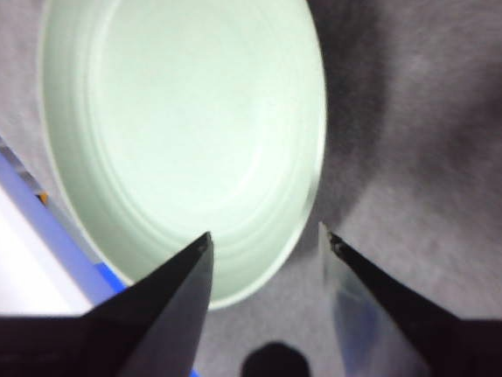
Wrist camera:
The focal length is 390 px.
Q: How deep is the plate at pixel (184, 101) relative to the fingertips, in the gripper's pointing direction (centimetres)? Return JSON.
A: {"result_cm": 9.1}
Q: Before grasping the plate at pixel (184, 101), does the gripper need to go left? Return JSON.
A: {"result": true}
